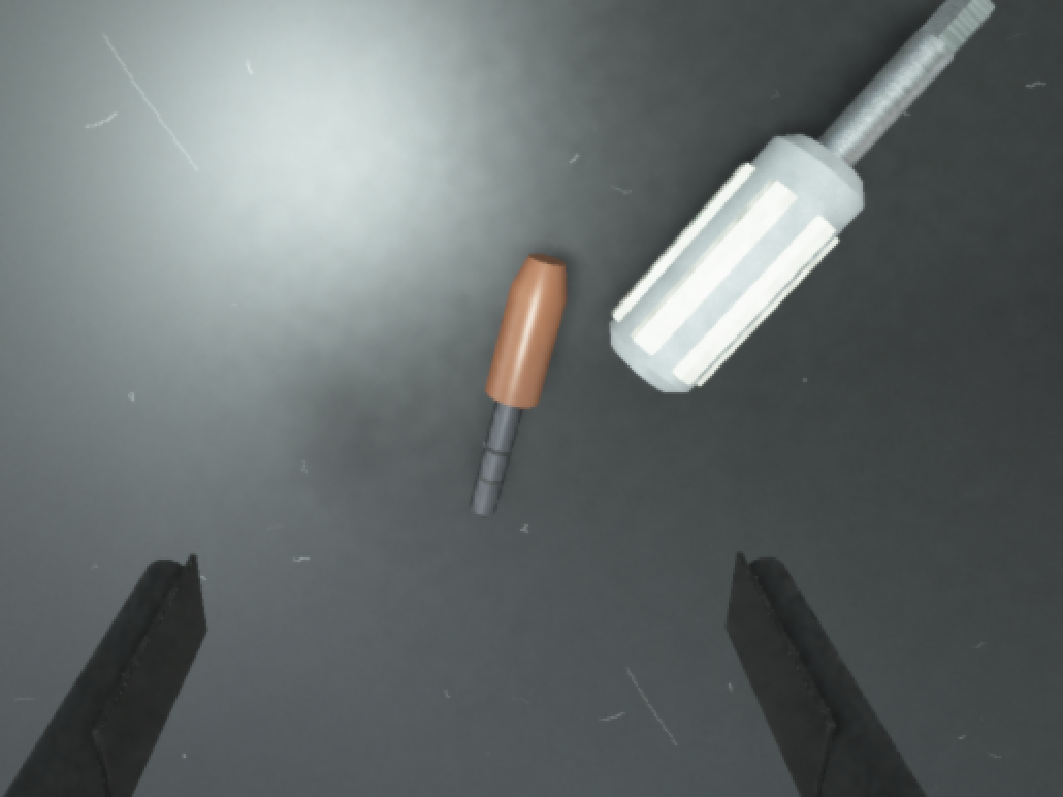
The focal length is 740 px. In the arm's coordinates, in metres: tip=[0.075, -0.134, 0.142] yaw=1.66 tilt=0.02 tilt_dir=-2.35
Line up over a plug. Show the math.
Plug: pixel (519, 368)
Going straight down, the gripper lands at: (472, 437)
Offset right in the image ~ 0.010 m
Offset up in the image ~ 0.022 m
Image right, in the arm's axes = (cos(yaw), sin(yaw)) = (cos(1.66), sin(1.66)) = (-0.089, 0.996)
Image up, in the arm's axes = (-sin(yaw), cos(yaw)) = (-0.996, -0.089)
Move = offset right * image right + offset up * image up = 0.010 * (-0.089, 0.996) + 0.022 * (-0.996, -0.089) = (-0.023, 0.008) m
New position = tip + move = (0.075, -0.134) + (-0.023, 0.008) = (0.052, -0.126) m
Length of the move = sqrt((-0.023)**2 + 0.008**2) = 0.024 m
Lined up already (within 0.02 m)? 0.024 >= 0.02, so no
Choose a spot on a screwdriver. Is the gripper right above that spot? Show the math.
Screwdriver: pixel (775, 219)
Going straight down, the gripper lands at: (472, 437)
Offset right in the image ~ 0.055 m
Offset up in the image ~ 0.055 m
Image right, in the arm's axes = (cos(yaw), sin(yaw)) = (cos(1.66), sin(1.66)) = (-0.089, 0.996)
Image up, in the arm's axes = (-sin(yaw), cos(yaw)) = (-0.996, -0.089)
Move = offset right * image right + offset up * image up = 0.055 * (-0.089, 0.996) + 0.055 * (-0.996, -0.089) = (-0.060, 0.050) m
New position = tip + move = (0.075, -0.134) + (-0.060, 0.050) = (0.015, -0.084) m
Length of the move = sqrt((-0.060)**2 + 0.050**2) = 0.078 m
Lined up (within 0.02 m)? 0.078 >= 0.02, so no
